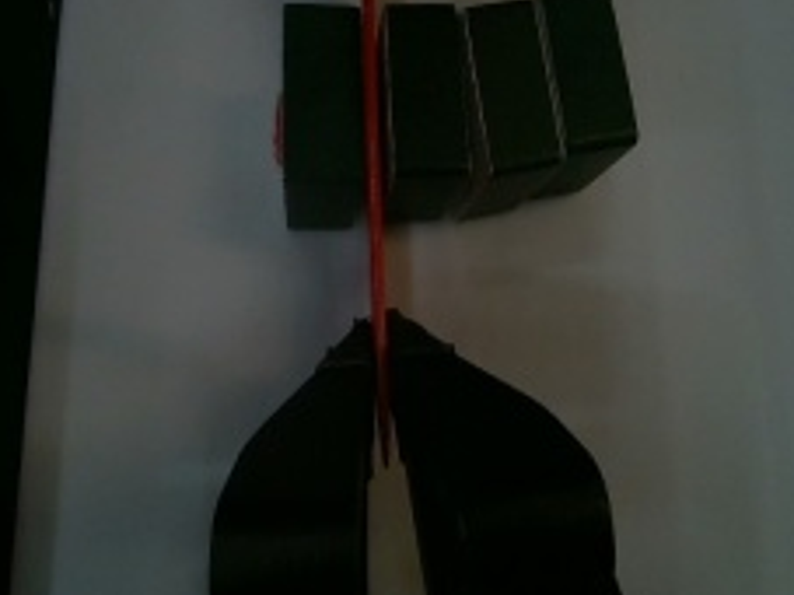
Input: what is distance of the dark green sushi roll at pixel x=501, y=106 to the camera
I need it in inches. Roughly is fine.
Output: Somewhere near 5 inches.
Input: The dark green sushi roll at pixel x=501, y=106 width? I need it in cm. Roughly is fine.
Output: 2 centimeters, roughly.
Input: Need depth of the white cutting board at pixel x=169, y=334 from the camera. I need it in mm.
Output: About 145 millimeters.
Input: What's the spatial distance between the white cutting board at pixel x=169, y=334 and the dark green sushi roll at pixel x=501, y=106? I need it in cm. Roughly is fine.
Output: Approximately 10 centimeters.
